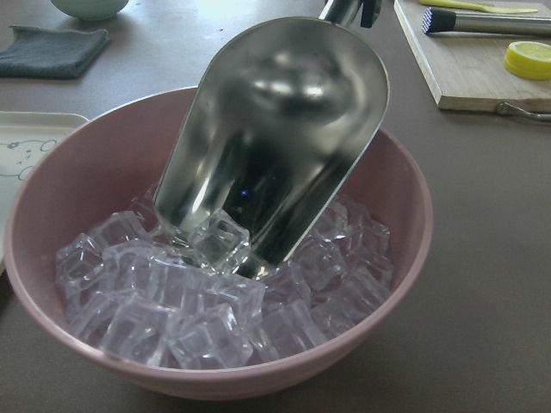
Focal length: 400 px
lens-to-point at 306,385 distance ... 22.4 cm
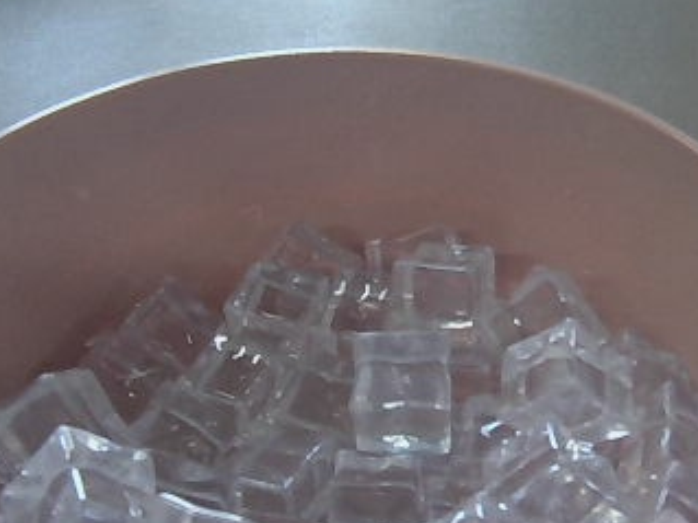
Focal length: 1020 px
lens-to-point at 55,7 distance ... 53.7 cm
